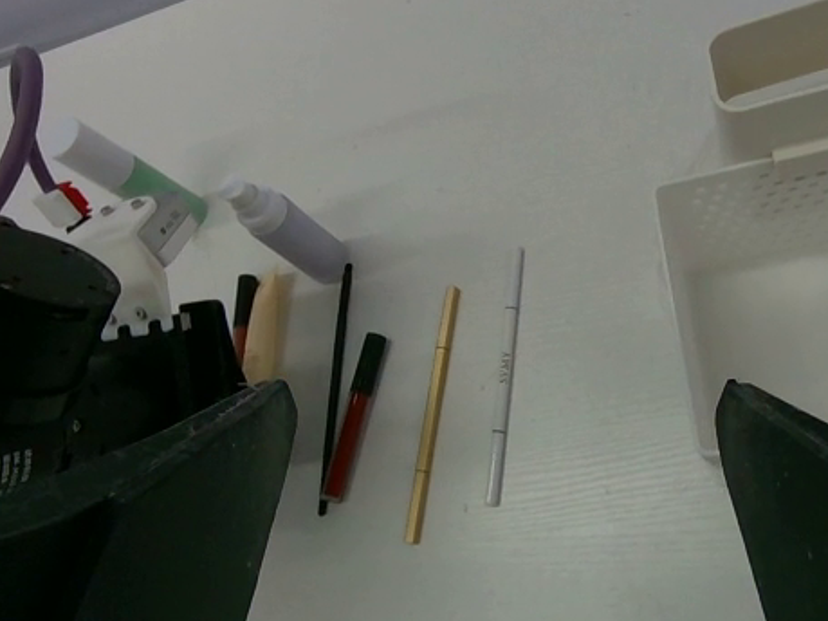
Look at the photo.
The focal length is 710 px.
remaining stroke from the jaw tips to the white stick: 22.1 centimeters
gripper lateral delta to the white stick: 0.8 centimeters right
